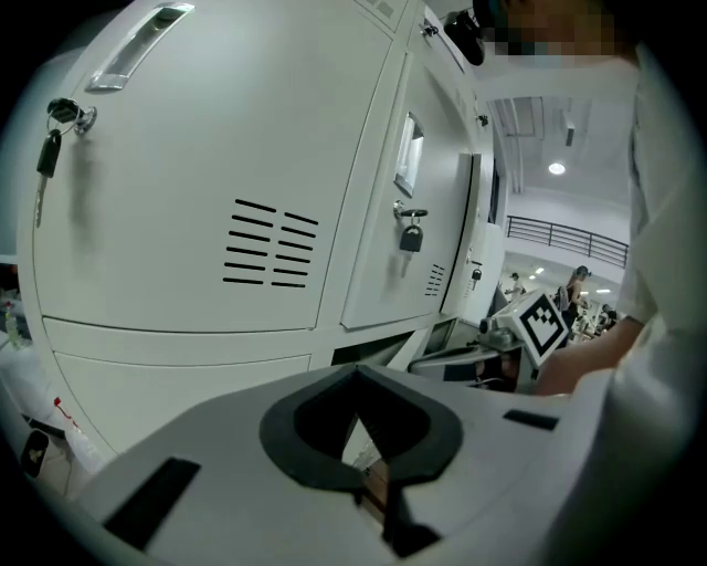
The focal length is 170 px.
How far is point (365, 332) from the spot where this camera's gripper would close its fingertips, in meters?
0.103

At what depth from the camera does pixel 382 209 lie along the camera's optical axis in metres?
0.165

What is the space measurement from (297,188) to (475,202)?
16.13 inches

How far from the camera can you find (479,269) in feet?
1.792

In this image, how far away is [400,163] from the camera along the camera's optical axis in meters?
0.160

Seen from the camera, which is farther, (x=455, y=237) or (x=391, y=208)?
(x=455, y=237)

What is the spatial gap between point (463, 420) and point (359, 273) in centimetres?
14.6

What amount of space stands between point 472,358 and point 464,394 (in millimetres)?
132

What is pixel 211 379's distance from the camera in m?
0.105

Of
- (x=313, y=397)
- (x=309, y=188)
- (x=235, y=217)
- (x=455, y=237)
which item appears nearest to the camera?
(x=313, y=397)

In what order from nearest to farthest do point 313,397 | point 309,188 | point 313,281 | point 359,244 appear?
point 313,397 → point 309,188 → point 313,281 → point 359,244

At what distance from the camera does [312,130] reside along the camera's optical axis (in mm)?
107

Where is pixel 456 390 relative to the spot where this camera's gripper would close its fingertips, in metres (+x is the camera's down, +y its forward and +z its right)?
(-0.005, -0.050, 0.038)

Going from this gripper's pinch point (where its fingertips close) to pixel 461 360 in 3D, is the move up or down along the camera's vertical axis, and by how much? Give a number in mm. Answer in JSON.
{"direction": "down", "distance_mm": 34}

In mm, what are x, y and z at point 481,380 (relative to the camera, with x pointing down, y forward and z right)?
(112, 146, 144)

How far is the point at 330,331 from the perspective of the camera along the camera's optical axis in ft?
0.575

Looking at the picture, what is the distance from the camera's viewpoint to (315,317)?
159 mm

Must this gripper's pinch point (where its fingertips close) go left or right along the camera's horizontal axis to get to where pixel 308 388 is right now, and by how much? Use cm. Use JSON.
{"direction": "left", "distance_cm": 2.9}

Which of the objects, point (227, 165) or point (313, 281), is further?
point (313, 281)

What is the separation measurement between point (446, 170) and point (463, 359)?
29.8 centimetres

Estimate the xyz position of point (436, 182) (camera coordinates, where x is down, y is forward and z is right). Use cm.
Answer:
(-15.7, 22.5, 13.1)

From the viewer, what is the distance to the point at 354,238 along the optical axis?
0.163m

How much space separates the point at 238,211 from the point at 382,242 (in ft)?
0.452

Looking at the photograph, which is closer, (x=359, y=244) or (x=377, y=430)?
(x=377, y=430)

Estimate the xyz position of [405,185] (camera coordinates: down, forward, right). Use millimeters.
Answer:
(-114, 175, 61)

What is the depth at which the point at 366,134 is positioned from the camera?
0.136 meters

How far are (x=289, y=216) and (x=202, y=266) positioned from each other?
0.240 ft
